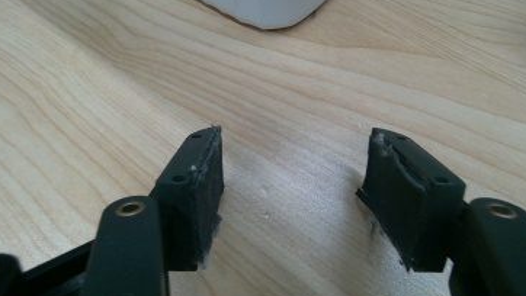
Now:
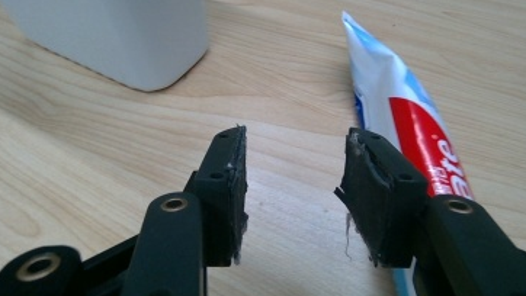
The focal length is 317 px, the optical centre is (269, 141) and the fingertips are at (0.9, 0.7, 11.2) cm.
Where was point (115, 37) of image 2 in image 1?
out of view
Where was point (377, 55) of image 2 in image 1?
out of view
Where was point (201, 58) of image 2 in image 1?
out of view
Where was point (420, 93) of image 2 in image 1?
out of view
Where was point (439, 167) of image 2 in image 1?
out of view
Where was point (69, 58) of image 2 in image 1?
out of view
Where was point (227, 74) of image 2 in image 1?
[374, 19]
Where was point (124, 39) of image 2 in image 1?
out of view
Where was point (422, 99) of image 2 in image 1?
out of view
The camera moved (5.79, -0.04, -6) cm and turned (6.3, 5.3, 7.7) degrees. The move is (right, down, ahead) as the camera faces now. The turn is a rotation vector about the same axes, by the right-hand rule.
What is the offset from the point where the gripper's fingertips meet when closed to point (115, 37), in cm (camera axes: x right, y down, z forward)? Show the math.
In image 1: out of view, so can't triangulate
Depth ≈ 17.2 cm
Right of the camera ≈ -8.4 cm
Down from the camera ≈ -5.8 cm
From the fingertips = (right, down, depth) − fingertips = (-8.4, -5.8, 17.2) − (0.9, 0.7, 11.2) = (-9.3, -6.5, 6.0) cm
Is that point where the fingertips would close? no
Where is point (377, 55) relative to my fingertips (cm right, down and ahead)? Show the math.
In image 1: out of view, so can't triangulate
Depth ≈ 17.8 cm
Right of the camera = (x − centre x) × depth / focal length = (377 − 269) × 17.8 / 317 = 6.1 cm
Down from the camera = (y − centre y) × depth / focal length = (55 − 141) × 17.8 / 317 = -4.8 cm
From the fingertips = (right, down, depth) − fingertips = (6.1, -4.8, 17.8) − (0.9, 0.7, 11.2) = (5.2, -5.5, 6.6) cm
Is that point where the fingertips would close? no
